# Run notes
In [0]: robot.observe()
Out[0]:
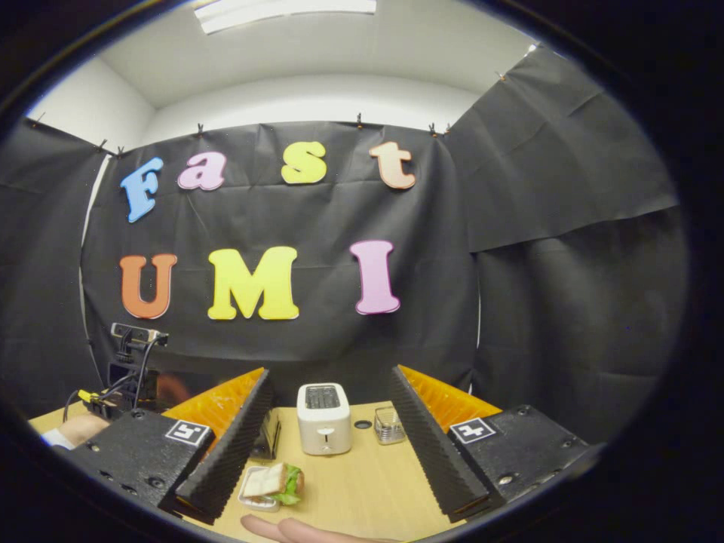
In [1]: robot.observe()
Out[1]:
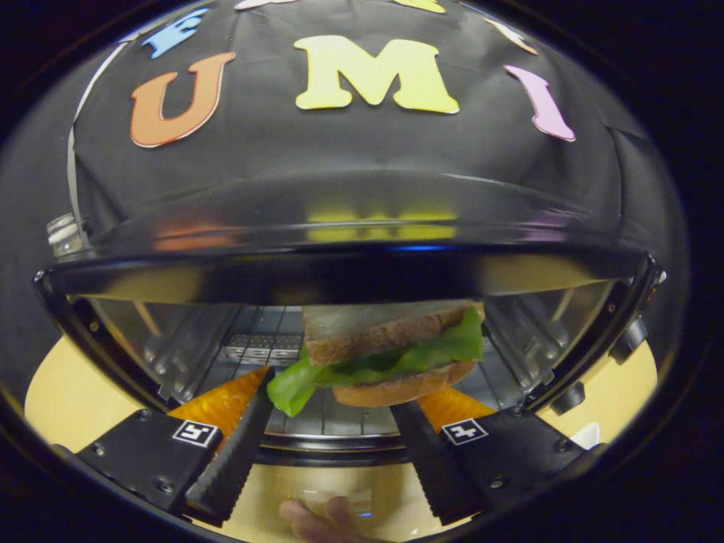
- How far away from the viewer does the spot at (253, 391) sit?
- 4.0 inches.
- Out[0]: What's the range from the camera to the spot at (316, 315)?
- 35.0 inches.
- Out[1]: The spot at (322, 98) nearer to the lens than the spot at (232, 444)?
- Nope.
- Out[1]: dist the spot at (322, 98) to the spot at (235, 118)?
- 7.1 inches.
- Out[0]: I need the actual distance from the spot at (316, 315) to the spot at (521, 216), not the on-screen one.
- 34.0 inches.
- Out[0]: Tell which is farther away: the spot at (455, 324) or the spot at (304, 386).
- The spot at (455, 324).
